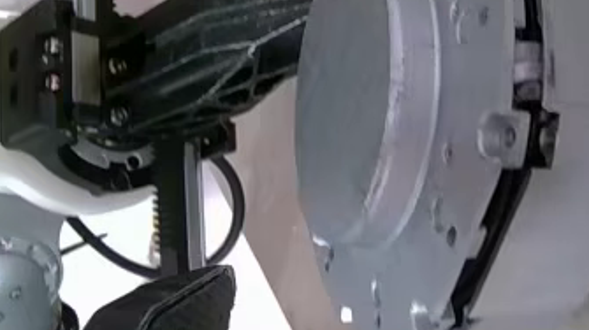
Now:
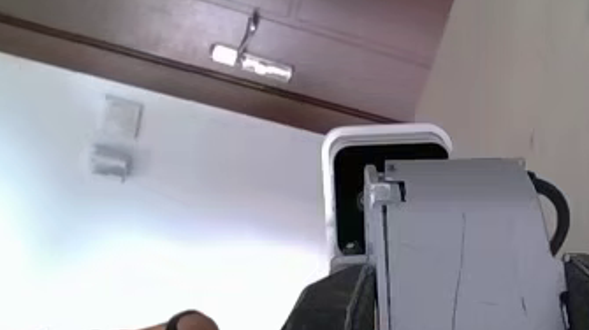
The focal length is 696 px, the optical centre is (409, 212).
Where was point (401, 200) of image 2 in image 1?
moved
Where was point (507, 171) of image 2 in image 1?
moved
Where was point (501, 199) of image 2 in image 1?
moved
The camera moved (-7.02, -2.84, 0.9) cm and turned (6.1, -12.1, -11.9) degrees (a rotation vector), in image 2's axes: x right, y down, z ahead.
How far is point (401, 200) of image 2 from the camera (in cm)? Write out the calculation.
In image 1: it moved, so can't triangulate
Depth ≈ 10.3 cm
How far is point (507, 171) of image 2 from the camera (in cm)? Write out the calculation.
In image 1: it moved, so can't triangulate
Depth ≈ 10.9 cm
